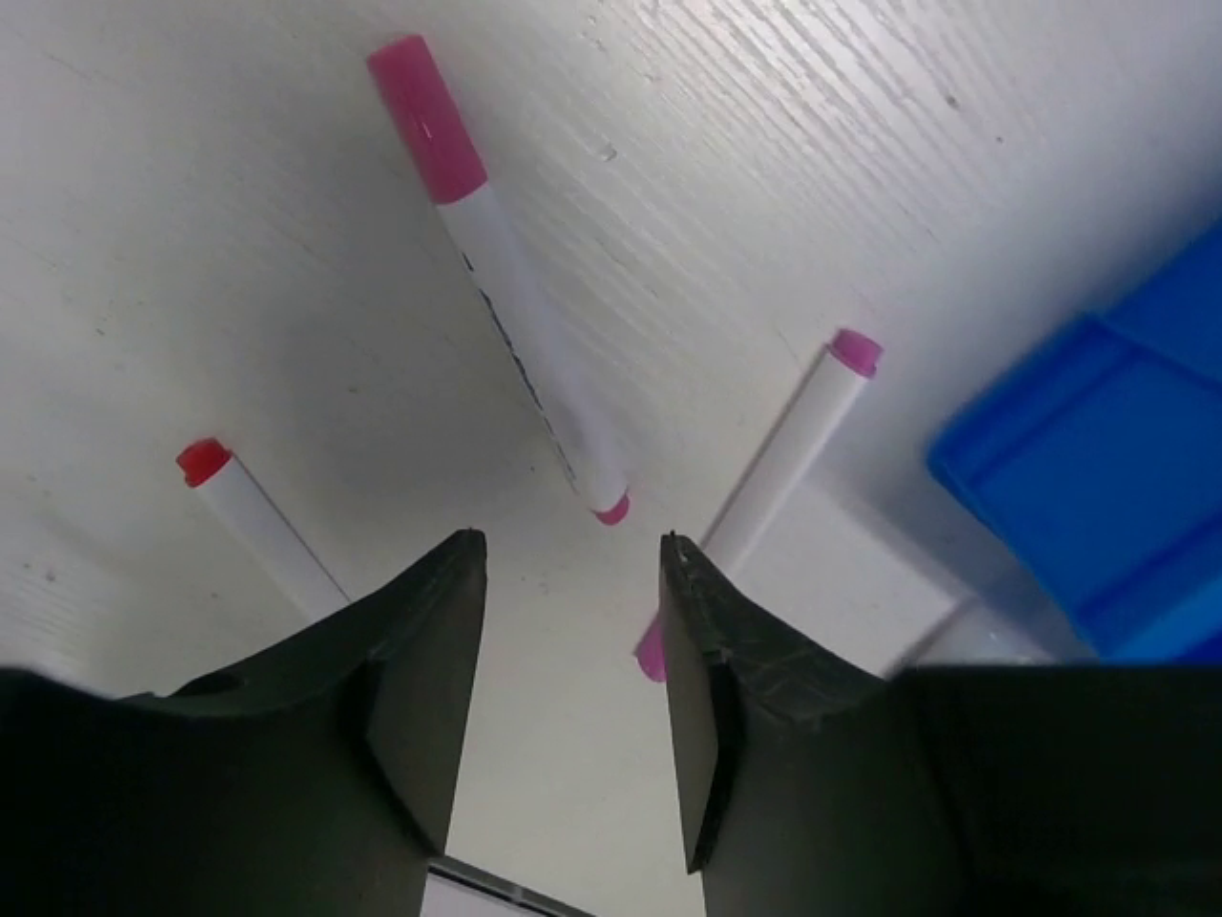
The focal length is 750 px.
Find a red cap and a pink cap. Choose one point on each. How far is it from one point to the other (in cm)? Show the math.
Red cap: pixel (205, 457), depth ≈ 19.3 cm
Pink cap: pixel (417, 100), depth ≈ 15.1 cm
Difference across the image ≈ 9.7 cm
Depth difference = 19.3 - 15.1 = 4.2 cm
Straight-line distance = √(difference across the image² + depth difference²) = √(9.7² + 4.2²) = 10.6 cm
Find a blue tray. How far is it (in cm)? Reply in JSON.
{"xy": [1089, 457], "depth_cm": 16.6}
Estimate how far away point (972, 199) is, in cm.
17.3
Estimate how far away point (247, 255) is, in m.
0.169
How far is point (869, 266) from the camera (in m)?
0.180
